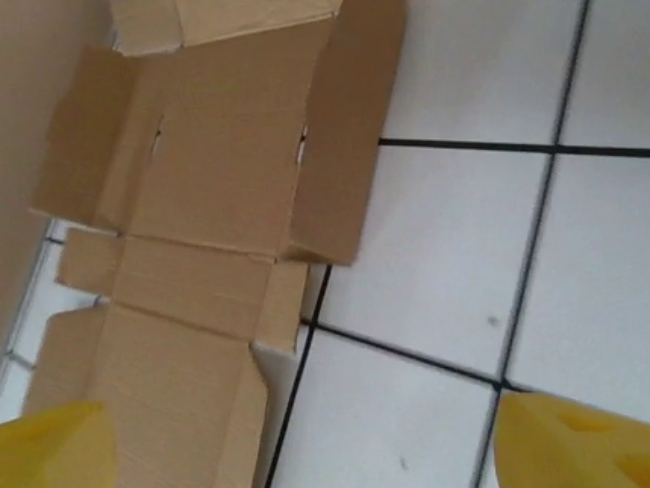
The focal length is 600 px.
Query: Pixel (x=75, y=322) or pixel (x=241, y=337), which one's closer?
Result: pixel (x=241, y=337)
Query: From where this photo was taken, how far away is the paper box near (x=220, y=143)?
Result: 38.9 centimeters
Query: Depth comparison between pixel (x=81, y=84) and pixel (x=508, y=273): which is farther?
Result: pixel (x=81, y=84)
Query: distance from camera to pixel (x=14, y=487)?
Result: 6.5 centimeters
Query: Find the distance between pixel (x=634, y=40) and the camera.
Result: 24.7 centimeters
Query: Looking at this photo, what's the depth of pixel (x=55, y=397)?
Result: 41.3 centimeters
